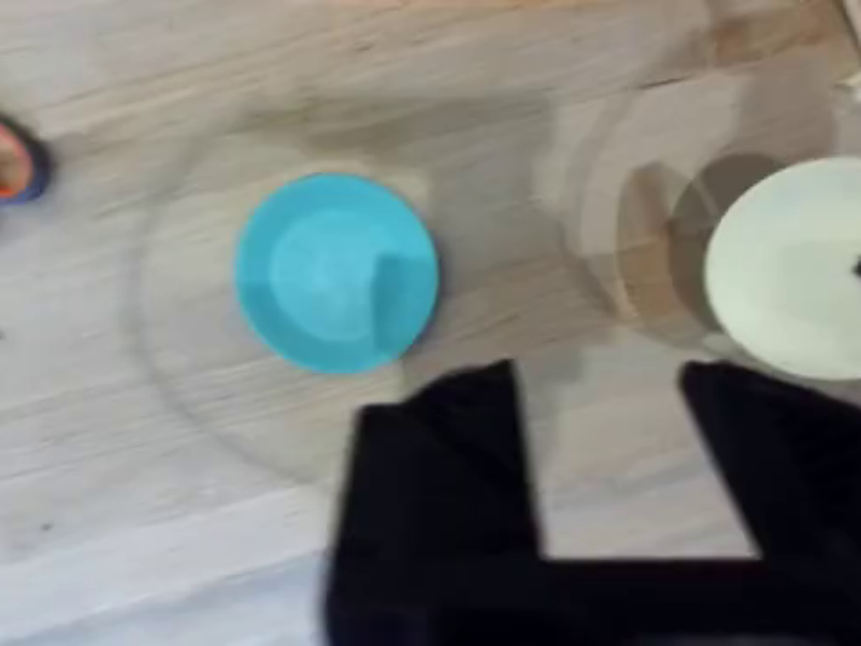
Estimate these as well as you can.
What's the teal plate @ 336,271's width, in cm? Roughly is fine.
The teal plate @ 336,271: about 12 cm.
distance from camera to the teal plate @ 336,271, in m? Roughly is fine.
It's about 0.38 m away.
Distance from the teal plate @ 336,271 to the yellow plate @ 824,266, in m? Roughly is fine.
They're about 0.26 m apart.
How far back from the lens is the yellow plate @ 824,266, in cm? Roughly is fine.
33 cm, roughly.
